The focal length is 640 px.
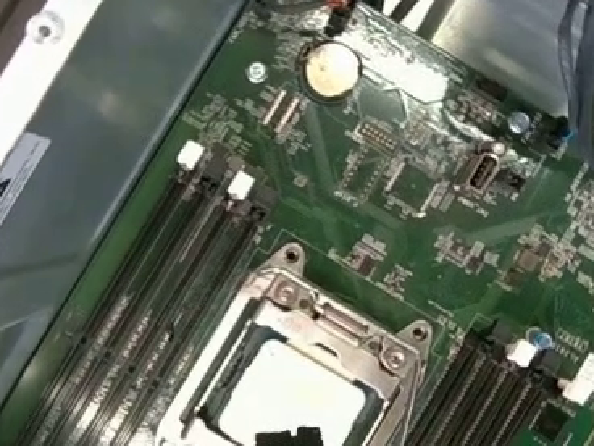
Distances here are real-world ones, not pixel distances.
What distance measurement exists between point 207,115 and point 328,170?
0.050 metres

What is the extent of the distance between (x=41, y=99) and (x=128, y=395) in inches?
6.64

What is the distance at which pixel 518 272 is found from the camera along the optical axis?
0.246 meters

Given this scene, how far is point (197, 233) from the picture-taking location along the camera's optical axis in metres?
0.234

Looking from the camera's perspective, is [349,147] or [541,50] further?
[541,50]

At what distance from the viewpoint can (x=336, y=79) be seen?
0.770 feet

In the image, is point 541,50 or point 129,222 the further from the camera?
point 541,50

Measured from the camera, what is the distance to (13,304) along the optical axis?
0.178 m

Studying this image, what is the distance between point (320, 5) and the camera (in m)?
0.222

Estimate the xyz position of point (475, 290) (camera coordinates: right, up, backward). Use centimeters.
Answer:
(6.6, -2.5, -24.5)

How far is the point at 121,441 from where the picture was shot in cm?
23.3

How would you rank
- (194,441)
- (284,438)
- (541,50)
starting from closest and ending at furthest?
(284,438), (194,441), (541,50)

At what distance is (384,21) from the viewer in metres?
0.242

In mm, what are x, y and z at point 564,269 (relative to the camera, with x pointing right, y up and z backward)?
(100, -17, -248)

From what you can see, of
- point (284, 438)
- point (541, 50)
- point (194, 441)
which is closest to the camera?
point (284, 438)

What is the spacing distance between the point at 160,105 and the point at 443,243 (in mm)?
115

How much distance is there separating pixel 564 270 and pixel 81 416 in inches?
7.40

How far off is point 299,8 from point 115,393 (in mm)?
153

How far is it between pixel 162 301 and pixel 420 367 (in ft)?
0.320

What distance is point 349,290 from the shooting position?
0.241 m

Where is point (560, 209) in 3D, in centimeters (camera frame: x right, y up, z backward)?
(9.9, 0.5, -24.8)

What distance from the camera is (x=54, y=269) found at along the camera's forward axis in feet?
0.642

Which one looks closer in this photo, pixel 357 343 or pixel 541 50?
pixel 357 343
